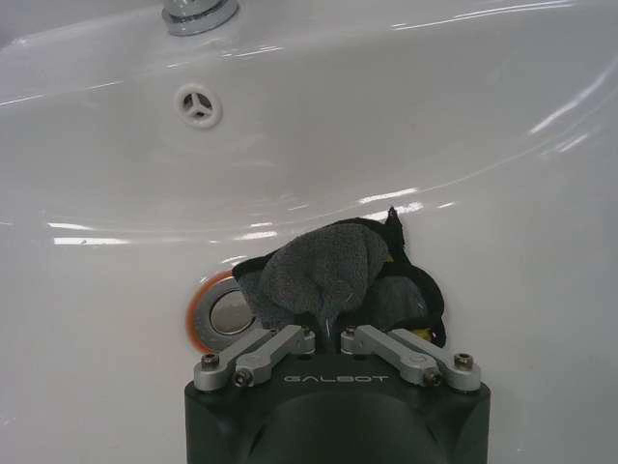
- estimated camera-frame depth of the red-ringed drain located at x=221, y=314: 10.4 in
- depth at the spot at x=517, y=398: 7.9 in
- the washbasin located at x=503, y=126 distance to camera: 9.1 in
